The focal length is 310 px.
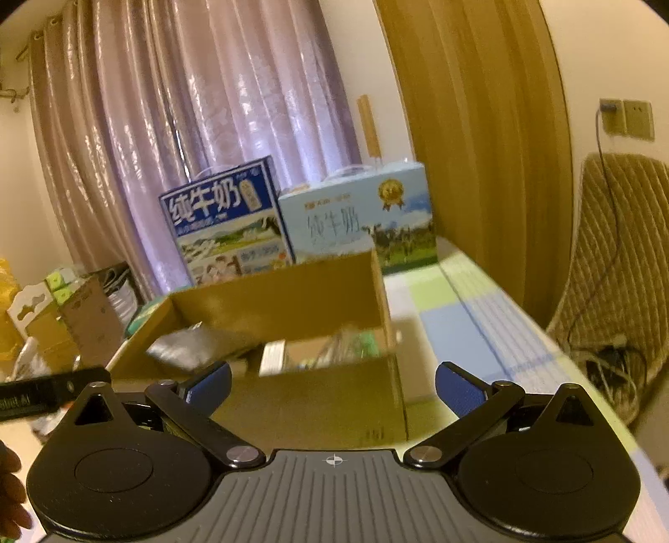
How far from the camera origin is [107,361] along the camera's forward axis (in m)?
1.094

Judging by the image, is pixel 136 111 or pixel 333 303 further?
pixel 136 111

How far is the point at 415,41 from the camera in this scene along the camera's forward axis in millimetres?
520

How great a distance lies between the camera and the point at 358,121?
113.7 centimetres

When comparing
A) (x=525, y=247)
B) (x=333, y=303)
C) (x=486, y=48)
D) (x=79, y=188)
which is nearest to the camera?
(x=333, y=303)

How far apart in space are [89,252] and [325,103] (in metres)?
1.639

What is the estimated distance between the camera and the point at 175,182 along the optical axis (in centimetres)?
137.5

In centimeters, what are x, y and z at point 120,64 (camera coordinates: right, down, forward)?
(-112.3, -119.1, 104.8)

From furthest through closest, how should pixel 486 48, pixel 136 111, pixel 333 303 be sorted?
1. pixel 136 111
2. pixel 486 48
3. pixel 333 303

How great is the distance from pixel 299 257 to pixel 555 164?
0.738m

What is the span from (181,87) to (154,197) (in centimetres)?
59.1

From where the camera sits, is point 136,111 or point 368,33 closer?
point 368,33

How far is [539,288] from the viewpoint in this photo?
82.7 centimetres

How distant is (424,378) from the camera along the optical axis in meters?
0.363

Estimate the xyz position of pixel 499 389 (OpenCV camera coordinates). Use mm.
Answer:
(50, 30, 81)

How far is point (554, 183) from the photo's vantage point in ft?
2.230

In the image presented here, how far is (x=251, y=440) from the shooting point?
0.950 ft

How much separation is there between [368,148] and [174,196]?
729mm

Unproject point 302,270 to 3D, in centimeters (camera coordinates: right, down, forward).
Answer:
(-4.1, -2.4, 42.9)

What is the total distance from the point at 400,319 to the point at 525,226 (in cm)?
53.9

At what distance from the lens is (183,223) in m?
0.549

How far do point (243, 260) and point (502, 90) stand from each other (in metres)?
0.730

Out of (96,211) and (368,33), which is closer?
(368,33)
